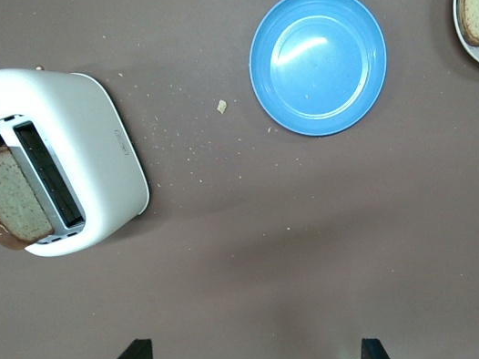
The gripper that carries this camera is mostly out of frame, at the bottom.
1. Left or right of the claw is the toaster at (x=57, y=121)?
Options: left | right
left
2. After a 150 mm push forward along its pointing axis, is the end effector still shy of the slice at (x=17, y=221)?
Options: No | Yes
Yes
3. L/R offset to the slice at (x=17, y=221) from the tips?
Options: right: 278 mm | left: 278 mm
left: 278 mm
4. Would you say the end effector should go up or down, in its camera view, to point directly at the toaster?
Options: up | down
up
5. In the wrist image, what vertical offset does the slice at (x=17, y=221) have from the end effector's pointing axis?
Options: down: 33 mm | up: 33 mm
up: 33 mm
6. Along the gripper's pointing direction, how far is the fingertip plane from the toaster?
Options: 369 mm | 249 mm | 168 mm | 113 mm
249 mm
